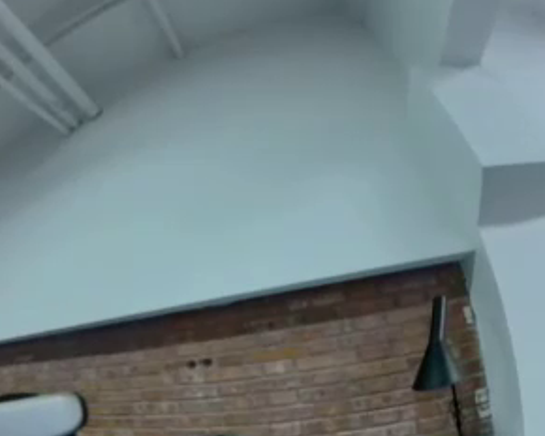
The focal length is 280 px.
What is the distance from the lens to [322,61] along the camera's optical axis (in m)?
1.446

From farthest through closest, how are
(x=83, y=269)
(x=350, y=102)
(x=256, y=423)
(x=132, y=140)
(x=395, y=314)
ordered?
(x=132, y=140) > (x=350, y=102) > (x=83, y=269) > (x=395, y=314) > (x=256, y=423)

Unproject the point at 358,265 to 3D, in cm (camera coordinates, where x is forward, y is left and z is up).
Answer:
(93.6, -28.8, -15.1)

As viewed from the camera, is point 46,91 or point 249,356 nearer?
point 249,356

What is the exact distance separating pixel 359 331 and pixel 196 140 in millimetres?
1079

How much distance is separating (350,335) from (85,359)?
3.901ft

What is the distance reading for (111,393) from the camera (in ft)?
3.050

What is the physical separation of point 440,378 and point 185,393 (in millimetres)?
887

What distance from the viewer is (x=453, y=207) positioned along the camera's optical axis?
99.2cm

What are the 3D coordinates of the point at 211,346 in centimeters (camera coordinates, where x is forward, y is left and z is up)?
(98.7, 23.1, -49.1)

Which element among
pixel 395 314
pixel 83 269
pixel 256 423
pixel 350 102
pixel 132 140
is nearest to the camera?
pixel 256 423

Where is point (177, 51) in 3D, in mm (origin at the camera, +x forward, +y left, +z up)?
(1631, 531, 1036)

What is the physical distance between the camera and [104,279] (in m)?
1.051

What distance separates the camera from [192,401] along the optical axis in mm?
891

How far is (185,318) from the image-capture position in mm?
1054

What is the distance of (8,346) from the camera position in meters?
1.105

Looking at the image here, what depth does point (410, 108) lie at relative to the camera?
1.171 metres

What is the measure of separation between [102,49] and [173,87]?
606 millimetres

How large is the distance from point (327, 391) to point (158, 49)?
6.855 feet

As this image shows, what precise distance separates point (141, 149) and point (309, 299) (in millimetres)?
1079

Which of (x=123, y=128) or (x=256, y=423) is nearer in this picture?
(x=256, y=423)

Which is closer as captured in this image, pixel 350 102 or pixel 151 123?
pixel 350 102

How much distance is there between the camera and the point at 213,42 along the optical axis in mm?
1704
